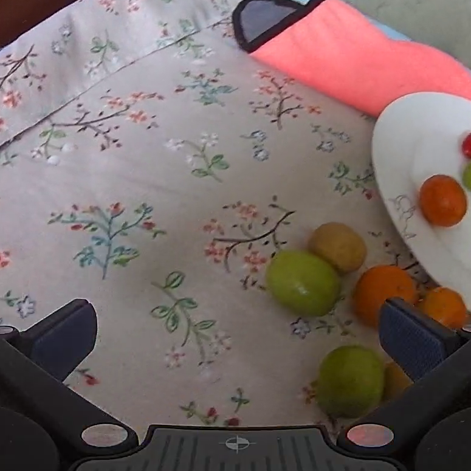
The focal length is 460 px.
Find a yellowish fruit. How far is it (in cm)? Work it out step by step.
Pixel: (334, 241)
Edge pixels: (316, 229), (363, 263)
Size in pixels = sqrt((363 - 316)^2 + (263 - 229)^2) = 58 px
Actual size ≈ 2.9 cm
Depth = focal length * actual size / size in pixels = 460 * 2.9 / 58 = 23.0 cm
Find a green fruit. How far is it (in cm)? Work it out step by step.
Pixel: (304, 282)
Edge pixels: (269, 263), (336, 301)
Size in pixels = sqrt((336 - 269)^2 + (301 - 263)^2) = 77 px
Actual size ≈ 3.6 cm
Depth = focal length * actual size / size in pixels = 460 * 3.6 / 77 = 21.5 cm
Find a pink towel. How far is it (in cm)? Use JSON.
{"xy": [330, 49], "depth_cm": 32.2}
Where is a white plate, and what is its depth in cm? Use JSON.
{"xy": [419, 134], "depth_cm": 30.4}
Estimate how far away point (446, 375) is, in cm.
7.6
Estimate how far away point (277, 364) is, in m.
0.196
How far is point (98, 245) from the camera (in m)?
0.214
